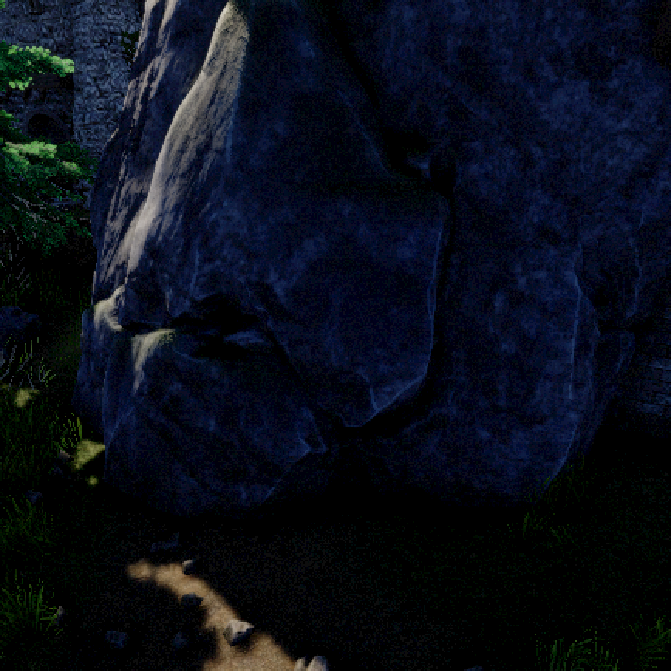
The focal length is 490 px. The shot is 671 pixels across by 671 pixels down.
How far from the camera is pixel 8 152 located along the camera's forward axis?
9212 mm

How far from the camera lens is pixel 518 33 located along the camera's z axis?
5.88 m

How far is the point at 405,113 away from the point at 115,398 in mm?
5365

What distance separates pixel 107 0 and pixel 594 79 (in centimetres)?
2249

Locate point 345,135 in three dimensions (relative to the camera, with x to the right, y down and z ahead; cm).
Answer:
(12, -234, 590)

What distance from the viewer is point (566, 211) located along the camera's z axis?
5923mm

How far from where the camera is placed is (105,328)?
780 cm

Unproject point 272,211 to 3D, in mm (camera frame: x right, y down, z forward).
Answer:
(-719, -1418, 5724)

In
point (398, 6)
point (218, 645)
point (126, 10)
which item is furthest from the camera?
point (126, 10)

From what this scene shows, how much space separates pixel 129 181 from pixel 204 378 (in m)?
4.49

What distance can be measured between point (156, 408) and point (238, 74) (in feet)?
13.4

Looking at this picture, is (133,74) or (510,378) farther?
(133,74)

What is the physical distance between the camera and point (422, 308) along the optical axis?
5793mm

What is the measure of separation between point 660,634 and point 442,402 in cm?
303

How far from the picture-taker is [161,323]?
6.26 metres

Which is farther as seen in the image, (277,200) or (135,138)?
(135,138)

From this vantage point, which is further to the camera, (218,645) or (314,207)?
(314,207)

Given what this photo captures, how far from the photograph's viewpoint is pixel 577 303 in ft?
19.6

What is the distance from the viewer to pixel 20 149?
31.4 feet

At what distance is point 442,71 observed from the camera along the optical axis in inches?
241

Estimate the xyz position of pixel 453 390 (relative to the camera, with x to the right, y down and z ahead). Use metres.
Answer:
(1.46, 0.69, 6.10)

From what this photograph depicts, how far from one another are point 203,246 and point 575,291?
14.6 feet

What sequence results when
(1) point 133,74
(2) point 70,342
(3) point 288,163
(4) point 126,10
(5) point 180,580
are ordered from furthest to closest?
(4) point 126,10
(2) point 70,342
(1) point 133,74
(3) point 288,163
(5) point 180,580
